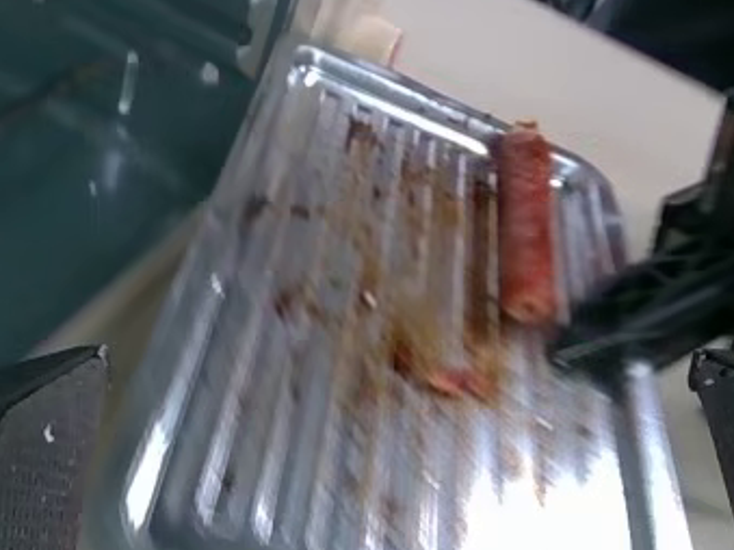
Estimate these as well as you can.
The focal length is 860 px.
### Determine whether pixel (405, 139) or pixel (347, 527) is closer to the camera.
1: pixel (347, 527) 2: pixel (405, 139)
1

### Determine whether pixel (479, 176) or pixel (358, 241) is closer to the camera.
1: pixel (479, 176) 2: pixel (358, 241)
2

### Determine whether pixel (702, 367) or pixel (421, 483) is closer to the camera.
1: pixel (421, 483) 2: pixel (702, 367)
2

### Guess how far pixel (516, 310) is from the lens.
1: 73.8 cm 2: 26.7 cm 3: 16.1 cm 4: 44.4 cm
2

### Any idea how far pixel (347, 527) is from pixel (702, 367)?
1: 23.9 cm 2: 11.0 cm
2

